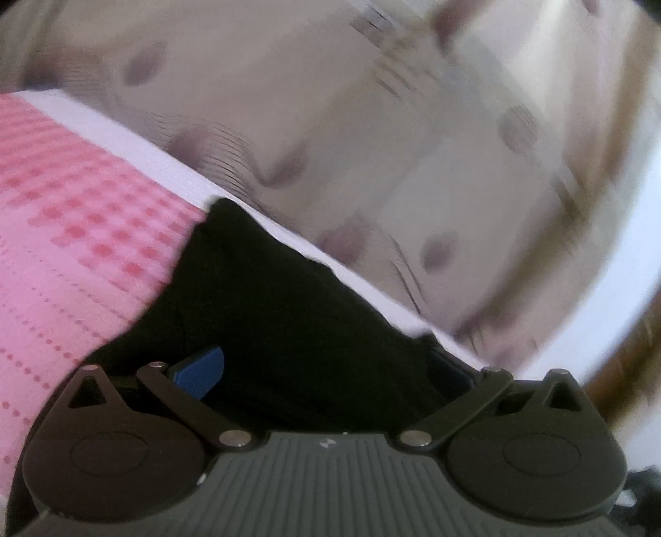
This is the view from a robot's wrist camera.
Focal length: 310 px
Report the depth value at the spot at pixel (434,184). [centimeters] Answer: 39.5 centimeters
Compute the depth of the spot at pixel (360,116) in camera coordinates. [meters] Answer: 0.338 meters
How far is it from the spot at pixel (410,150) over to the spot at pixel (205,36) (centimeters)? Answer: 31.2 centimeters
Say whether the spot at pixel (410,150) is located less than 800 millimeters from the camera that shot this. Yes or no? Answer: yes
